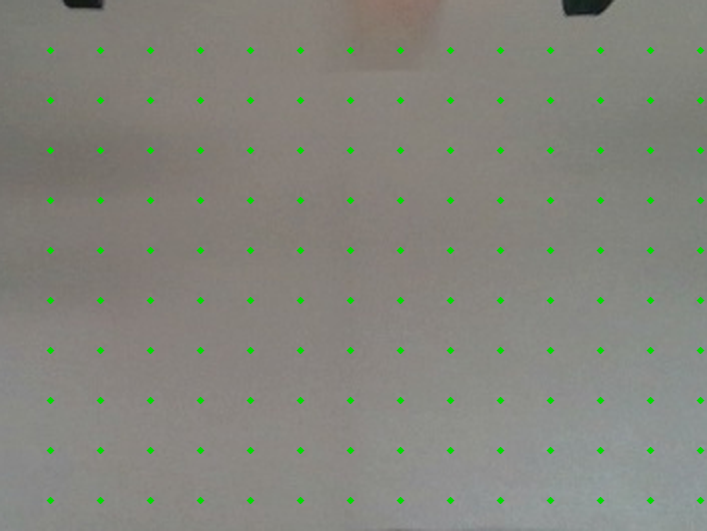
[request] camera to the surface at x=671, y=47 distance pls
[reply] 58.9 cm.
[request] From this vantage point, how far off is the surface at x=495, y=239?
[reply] 54.0 cm.
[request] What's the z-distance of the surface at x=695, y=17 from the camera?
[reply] 59.6 cm.
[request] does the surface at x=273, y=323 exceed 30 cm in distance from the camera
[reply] Yes.
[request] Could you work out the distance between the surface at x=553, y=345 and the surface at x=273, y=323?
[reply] 18.6 cm.
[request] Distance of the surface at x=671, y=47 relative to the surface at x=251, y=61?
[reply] 30.6 cm.
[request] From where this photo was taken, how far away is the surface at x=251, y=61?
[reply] 55.3 cm.
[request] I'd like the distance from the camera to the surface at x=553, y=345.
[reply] 52.7 cm.
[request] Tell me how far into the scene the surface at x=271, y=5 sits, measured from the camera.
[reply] 56.5 cm.
